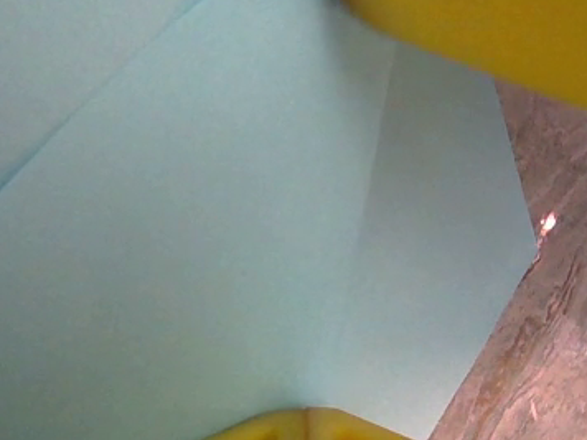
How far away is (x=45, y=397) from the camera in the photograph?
0.065 m

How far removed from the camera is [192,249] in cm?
7.4

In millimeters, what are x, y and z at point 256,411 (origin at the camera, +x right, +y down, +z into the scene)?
(-5, 26, 89)

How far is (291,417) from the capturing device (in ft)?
0.285

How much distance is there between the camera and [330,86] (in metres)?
0.086

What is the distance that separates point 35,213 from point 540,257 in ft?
0.392

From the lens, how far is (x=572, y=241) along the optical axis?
160 millimetres

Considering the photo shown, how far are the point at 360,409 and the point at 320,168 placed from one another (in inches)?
1.72

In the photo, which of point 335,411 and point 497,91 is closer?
point 335,411

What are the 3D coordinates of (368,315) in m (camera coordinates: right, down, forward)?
(0.012, 0.015, 0.103)

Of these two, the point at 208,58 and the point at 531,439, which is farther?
the point at 531,439

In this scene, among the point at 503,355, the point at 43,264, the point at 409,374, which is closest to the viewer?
the point at 43,264

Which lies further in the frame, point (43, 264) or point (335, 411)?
point (335, 411)

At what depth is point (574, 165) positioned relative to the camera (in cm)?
15.1

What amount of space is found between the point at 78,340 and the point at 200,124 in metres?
0.026

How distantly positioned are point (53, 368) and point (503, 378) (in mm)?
112

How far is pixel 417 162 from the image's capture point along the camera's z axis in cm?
10.4

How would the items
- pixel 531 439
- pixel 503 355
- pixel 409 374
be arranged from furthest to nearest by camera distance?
pixel 531 439
pixel 503 355
pixel 409 374

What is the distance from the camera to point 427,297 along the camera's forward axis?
4.55 inches

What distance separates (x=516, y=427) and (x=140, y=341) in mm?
121

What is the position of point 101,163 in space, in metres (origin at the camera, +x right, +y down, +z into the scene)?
(-0.019, -0.006, 0.064)

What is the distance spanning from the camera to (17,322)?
0.201 feet
